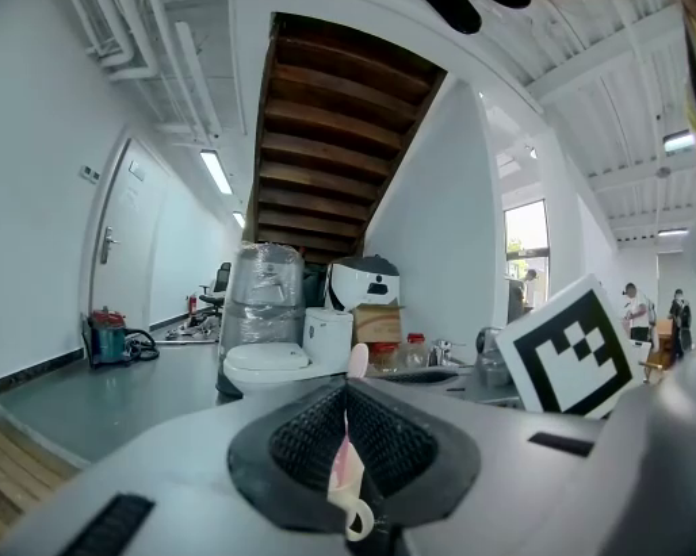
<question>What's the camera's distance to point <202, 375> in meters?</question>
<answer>Measured from the camera, point <202, 375> is 1.48 meters away.</answer>
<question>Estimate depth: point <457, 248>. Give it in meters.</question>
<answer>The range from the camera to point <457, 248> is 1.20 meters.</answer>
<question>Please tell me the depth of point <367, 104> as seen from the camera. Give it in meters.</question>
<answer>Seen from the camera, point <367, 104> lies at a depth of 1.30 meters.</answer>
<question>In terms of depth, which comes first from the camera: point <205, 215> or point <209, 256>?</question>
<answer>Comparing point <205, 215> with point <209, 256>, the nearer to the camera is point <205, 215>.</answer>
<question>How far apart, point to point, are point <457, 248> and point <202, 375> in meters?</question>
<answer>The actual distance between point <457, 248> and point <202, 375> is close to 2.25 meters.</answer>
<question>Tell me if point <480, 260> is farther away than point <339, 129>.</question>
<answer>Nope</answer>
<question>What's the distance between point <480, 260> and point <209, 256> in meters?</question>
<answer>The vector from point <480, 260> to point <209, 256> has a length of 4.77 meters.</answer>
